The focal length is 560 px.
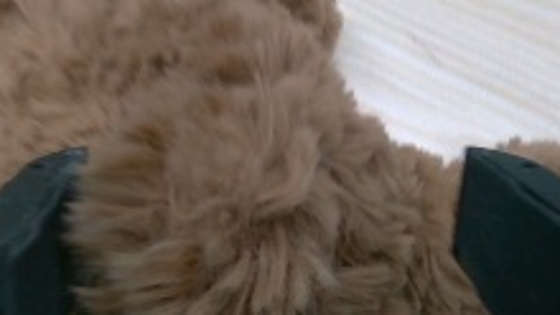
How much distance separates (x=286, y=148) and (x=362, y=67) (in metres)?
0.18

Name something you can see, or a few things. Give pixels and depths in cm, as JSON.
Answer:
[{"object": "furry limb", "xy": [225, 234], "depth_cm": 7.7}]

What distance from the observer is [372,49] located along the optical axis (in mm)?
262

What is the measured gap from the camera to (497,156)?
9.7 cm

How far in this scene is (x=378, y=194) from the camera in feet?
0.36

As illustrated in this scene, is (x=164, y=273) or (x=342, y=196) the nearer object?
(x=164, y=273)

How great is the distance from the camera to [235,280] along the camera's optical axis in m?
0.08

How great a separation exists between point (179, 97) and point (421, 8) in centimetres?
21.8

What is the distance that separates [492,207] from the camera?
0.09 meters

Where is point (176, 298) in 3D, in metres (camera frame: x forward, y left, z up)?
(0.077, 0.015, -0.020)

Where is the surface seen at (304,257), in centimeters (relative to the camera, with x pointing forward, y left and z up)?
(8.1, -0.3, -1.5)

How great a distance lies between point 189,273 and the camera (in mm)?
77

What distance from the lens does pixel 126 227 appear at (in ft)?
0.26

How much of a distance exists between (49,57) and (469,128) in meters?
0.18

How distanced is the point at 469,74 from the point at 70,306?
0.22m

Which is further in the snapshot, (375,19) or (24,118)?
(375,19)

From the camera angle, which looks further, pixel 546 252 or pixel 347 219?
pixel 347 219

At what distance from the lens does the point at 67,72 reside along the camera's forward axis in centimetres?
12.4
